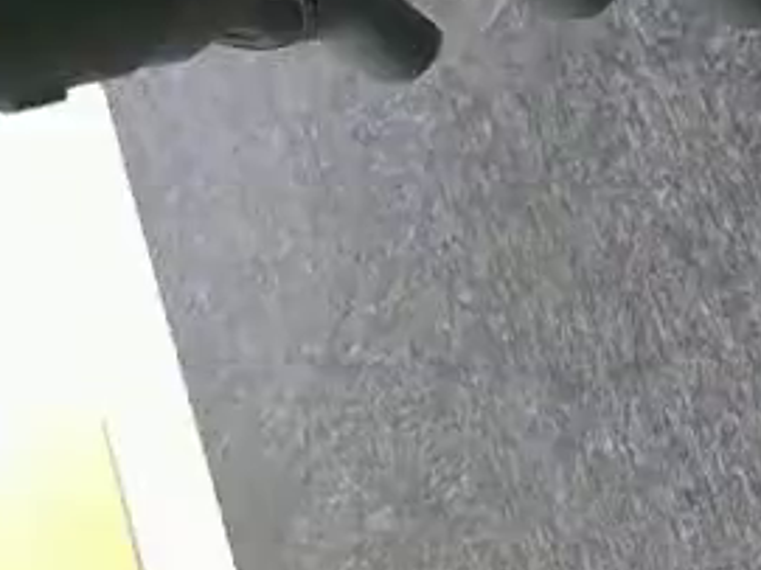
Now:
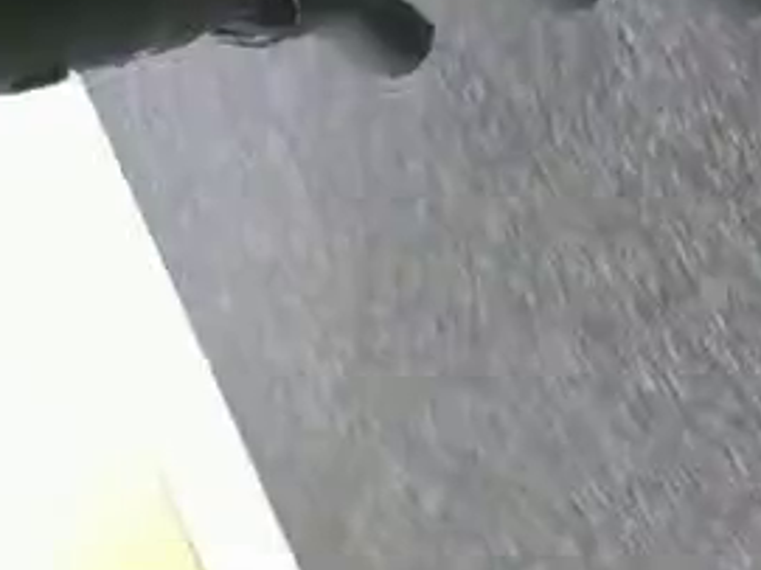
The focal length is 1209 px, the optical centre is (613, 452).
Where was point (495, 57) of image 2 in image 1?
[506, 102]
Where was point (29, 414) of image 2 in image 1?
out of view
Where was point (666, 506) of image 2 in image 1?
[607, 569]
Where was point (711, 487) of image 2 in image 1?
[654, 558]
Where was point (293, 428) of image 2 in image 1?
[250, 423]
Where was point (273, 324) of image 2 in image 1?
[246, 318]
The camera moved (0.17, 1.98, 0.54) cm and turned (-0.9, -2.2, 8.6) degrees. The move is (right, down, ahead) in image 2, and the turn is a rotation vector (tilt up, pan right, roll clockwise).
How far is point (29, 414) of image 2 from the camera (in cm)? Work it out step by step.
In image 1: out of view, so can't triangulate
Depth by eye: about 90.5 cm
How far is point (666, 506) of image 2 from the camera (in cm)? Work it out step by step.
In image 1: (607, 569)
Lens distortion: small
With the camera's turn undone = (607, 569) rotated by (0.9, 2.2, -8.6) degrees = (669, 546)
Parallax in y = 546 - 506 = 40 px
Pixels from centre = 546 - 452 = 94 px
Depth = (focal length * move down - pixels from centre * move ahead) / parallax = (1209 * 1.98 - 94 * 0.54) / 40 = (2393.82 - 50.76) / 40 = 2343.06 / 40 = 58.6 cm
